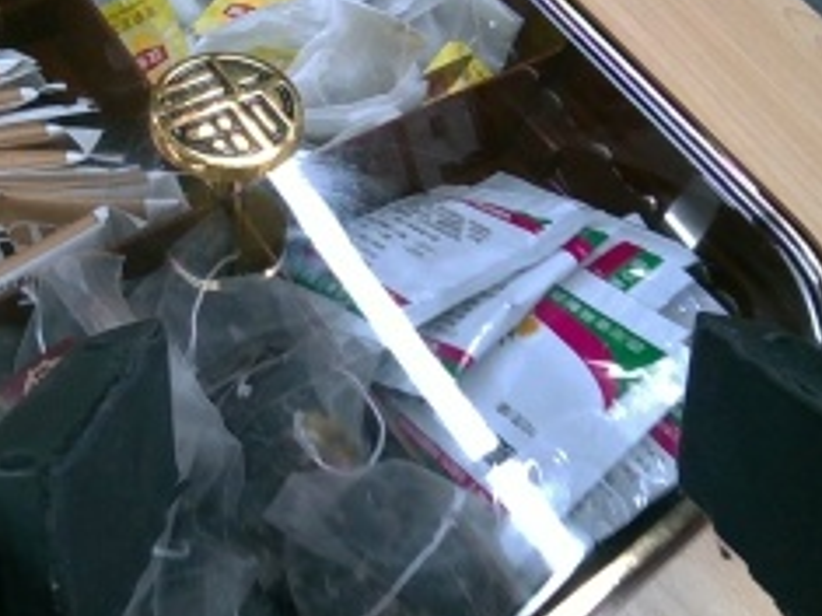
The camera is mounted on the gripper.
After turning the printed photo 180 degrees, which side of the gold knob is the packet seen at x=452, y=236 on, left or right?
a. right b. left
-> b.
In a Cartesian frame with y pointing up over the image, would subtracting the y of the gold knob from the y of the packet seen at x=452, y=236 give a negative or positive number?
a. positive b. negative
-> b.
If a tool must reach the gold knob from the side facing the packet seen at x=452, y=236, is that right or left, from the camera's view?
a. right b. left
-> a.
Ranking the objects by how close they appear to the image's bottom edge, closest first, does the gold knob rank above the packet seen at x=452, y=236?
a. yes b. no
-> b.
